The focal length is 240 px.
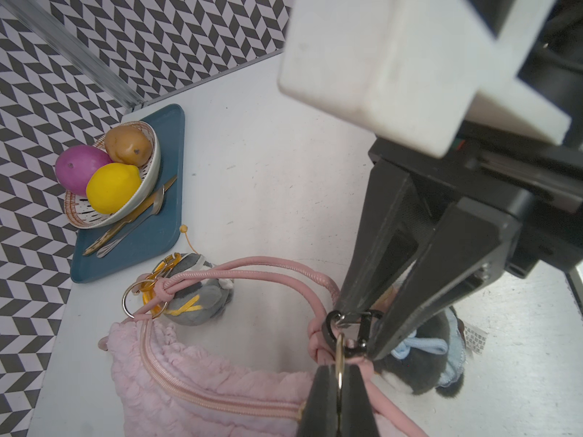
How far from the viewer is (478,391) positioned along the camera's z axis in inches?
7.47

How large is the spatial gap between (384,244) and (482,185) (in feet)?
0.148

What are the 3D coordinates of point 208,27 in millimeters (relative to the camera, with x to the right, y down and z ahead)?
(-147, -324, 471)

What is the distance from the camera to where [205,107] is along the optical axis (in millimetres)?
487

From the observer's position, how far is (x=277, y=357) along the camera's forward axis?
26.5cm

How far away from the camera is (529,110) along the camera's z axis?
59mm

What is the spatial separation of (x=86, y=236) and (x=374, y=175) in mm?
544

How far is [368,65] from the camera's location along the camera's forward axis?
0.041 meters

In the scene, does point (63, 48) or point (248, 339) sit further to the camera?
point (63, 48)

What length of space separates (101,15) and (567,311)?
2.489 ft

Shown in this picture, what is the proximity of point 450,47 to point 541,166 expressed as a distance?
61 millimetres

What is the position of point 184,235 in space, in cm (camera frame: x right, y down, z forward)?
(-15.8, 2.5, 38.5)

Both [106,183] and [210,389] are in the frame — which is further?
[106,183]

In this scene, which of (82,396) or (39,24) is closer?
(82,396)

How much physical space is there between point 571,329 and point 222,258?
0.365 metres

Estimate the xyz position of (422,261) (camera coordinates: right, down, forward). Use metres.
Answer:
(0.050, 0.015, 0.088)

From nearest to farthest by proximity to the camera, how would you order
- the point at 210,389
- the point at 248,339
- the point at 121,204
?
the point at 210,389, the point at 248,339, the point at 121,204

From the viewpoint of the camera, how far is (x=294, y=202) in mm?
327

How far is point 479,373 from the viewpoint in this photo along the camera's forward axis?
0.194 m

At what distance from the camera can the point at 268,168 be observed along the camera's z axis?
1.203 ft

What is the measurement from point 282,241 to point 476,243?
249 millimetres

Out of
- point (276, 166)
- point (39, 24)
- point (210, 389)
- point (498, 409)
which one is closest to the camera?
point (210, 389)

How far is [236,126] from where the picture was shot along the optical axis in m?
0.429
